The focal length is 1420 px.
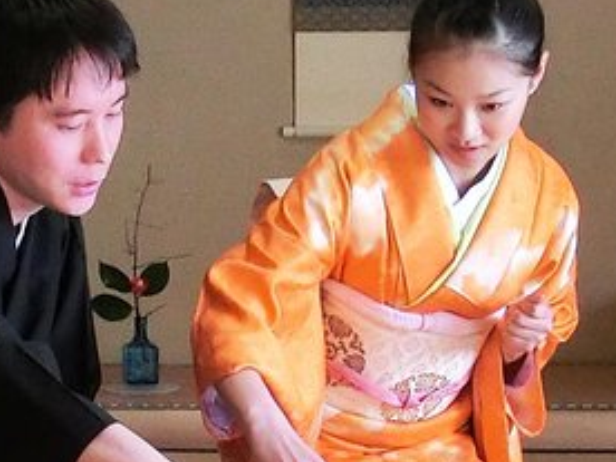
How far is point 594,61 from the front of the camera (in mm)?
4770

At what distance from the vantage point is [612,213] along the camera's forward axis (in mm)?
4837

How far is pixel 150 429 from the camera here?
150 inches

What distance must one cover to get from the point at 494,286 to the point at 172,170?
2.43 m

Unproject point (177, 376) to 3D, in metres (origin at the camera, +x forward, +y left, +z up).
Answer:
(4.39, 0.41, -0.45)

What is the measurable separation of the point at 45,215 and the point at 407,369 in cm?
73

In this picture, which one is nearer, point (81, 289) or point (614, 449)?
point (81, 289)

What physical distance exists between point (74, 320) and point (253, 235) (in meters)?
0.35

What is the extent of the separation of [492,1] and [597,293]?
9.22 ft

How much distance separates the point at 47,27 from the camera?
1.80 metres

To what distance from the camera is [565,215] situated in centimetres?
250

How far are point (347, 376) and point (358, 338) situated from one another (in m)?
0.07

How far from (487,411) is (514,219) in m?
0.35

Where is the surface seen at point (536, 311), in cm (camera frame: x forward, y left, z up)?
(239, -38, -13)

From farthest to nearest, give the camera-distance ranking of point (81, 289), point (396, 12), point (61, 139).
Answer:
point (396, 12) > point (81, 289) > point (61, 139)

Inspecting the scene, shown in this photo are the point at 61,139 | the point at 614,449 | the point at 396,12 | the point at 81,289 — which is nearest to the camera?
the point at 61,139

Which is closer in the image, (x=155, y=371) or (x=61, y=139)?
(x=61, y=139)

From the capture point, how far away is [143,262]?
4.75m

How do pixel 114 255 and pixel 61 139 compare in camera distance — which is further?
pixel 114 255

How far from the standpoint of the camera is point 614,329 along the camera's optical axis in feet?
15.9

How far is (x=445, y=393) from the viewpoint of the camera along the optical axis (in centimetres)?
250

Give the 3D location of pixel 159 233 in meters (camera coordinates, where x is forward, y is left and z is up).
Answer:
(4.74, 0.50, -0.01)

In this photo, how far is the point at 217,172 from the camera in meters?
4.73
